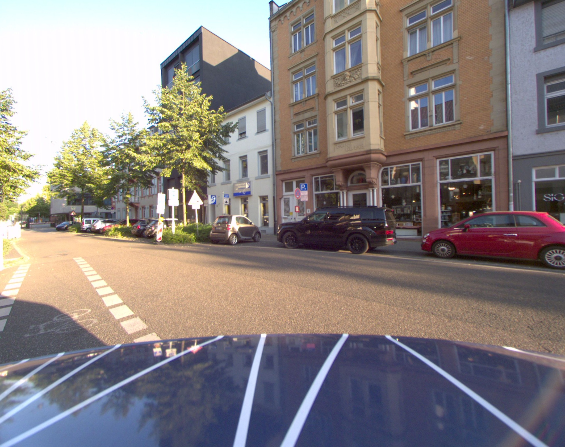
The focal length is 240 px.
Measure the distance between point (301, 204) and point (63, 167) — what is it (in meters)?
29.9

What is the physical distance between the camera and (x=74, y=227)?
29571mm

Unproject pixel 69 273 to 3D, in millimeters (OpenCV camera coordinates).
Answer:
(-6465, 1495, 6890)

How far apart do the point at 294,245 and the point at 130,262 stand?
633cm

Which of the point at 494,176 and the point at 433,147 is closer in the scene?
the point at 494,176

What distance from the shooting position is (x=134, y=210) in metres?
34.0

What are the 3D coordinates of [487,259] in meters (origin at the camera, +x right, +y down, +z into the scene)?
(5.83, 1.03, 7.50)

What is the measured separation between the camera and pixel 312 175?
15470mm

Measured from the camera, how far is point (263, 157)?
60.1 feet

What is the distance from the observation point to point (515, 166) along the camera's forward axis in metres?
10.1

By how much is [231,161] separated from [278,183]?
558 centimetres

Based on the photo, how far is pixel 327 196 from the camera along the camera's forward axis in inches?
701

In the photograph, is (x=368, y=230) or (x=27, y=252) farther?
(x=27, y=252)

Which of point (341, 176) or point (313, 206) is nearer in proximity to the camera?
point (341, 176)

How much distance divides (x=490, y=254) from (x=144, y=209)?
1396 inches

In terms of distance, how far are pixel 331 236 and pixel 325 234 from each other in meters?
0.23

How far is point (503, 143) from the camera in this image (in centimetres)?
1024

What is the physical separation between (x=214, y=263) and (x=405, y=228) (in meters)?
9.79

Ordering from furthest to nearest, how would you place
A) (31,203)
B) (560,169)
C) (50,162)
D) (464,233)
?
(31,203) → (50,162) → (560,169) → (464,233)

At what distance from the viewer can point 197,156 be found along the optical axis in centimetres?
1544

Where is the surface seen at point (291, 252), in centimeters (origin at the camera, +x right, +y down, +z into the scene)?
(31, 120, 1013)

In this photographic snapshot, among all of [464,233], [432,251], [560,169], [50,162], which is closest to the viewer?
[464,233]

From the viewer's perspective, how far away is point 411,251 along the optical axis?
10.6m
